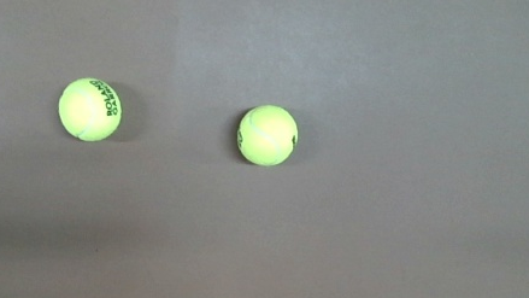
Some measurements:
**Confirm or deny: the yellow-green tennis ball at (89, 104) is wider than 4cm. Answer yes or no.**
Yes.

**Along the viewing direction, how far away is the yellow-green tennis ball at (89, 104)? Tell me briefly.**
Somewhere near 48.9cm.

